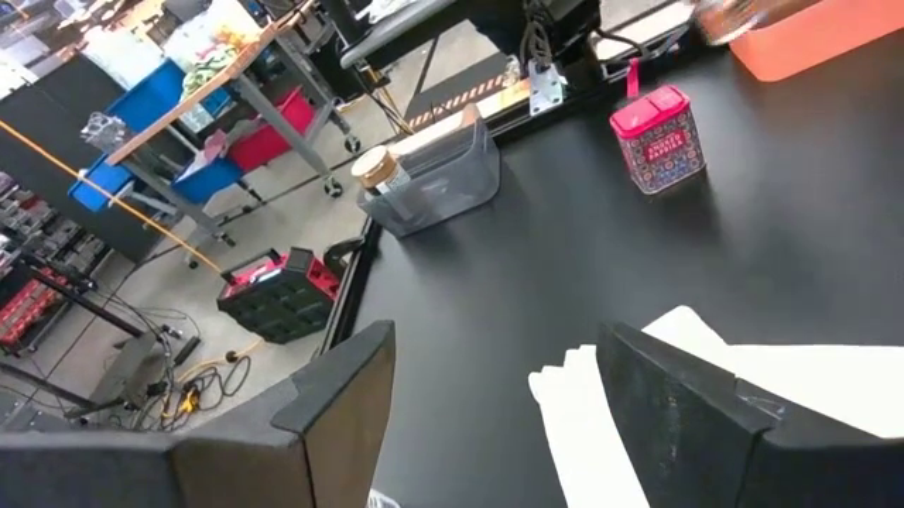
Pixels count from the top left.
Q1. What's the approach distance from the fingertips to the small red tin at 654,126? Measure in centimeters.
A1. 34 centimeters

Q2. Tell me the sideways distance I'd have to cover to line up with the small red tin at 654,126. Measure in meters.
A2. 0.17 meters right

